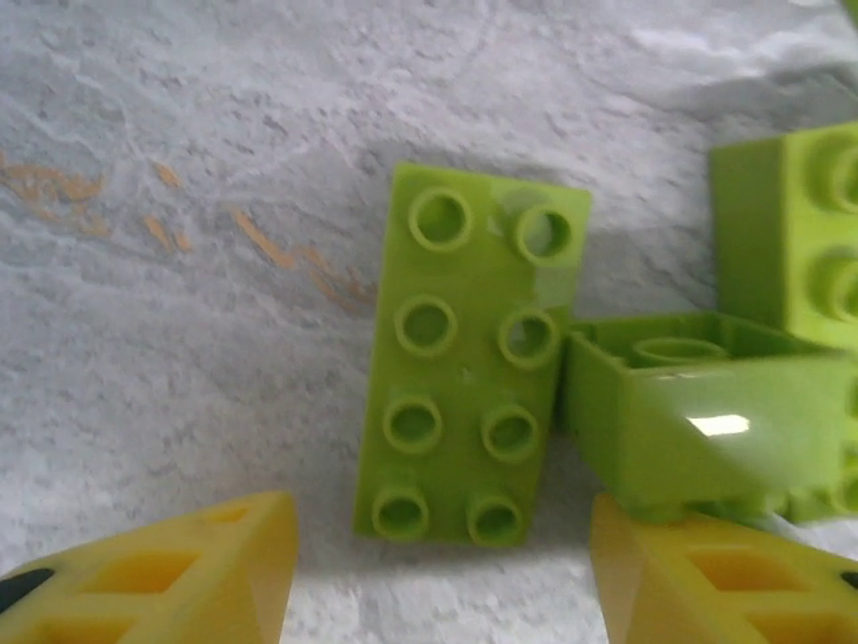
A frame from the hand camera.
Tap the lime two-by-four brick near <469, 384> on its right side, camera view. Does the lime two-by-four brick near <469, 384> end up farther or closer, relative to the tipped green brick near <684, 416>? farther
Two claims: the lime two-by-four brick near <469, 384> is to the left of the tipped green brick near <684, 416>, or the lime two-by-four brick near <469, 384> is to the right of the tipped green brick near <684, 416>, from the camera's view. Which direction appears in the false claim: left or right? right
